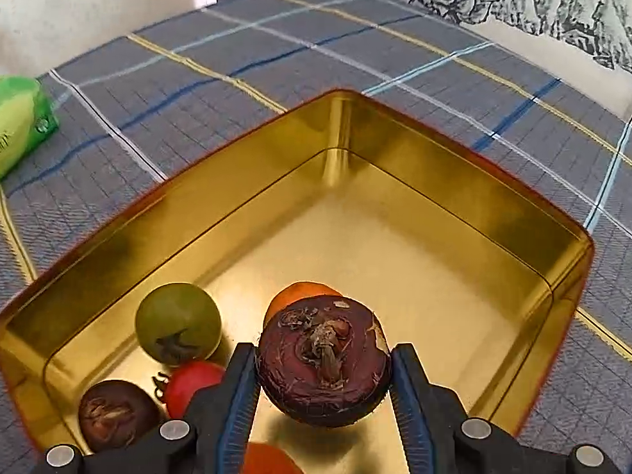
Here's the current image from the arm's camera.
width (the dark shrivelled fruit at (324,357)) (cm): 3.6
